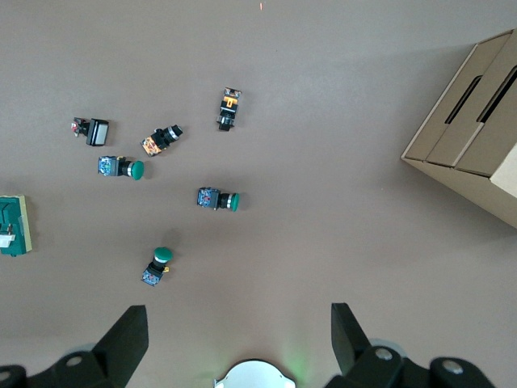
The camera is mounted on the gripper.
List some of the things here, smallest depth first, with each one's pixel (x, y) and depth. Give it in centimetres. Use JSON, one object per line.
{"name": "brown cardboard box", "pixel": [467, 143], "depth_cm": 44.1}
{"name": "small bottle with black cap", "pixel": [95, 130], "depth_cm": 57.8}
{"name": "small bottle with black cap", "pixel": [155, 144], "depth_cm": 58.7}
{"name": "small bottle with teal cap", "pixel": [108, 166], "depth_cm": 59.5}
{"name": "small bottle with teal cap", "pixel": [214, 199], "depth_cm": 60.6}
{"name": "small bottle with teal cap", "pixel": [153, 272], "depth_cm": 64.5}

